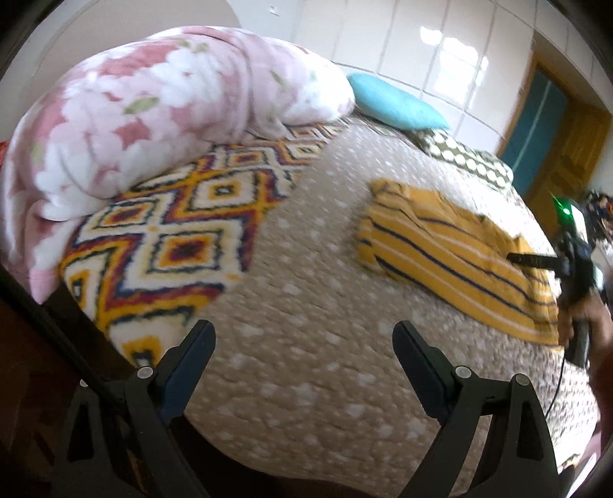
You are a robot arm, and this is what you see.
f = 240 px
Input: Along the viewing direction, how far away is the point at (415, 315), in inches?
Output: Close to 8.7 inches.
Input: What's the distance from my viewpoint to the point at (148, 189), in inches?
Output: Roughly 11.6 inches.
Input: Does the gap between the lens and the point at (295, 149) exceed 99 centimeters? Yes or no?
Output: no
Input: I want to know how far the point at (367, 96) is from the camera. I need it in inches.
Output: The depth is 25.5 inches.
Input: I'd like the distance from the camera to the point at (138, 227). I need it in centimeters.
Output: It's about 23.2 centimeters away.
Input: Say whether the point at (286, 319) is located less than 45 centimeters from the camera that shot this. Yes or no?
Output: yes
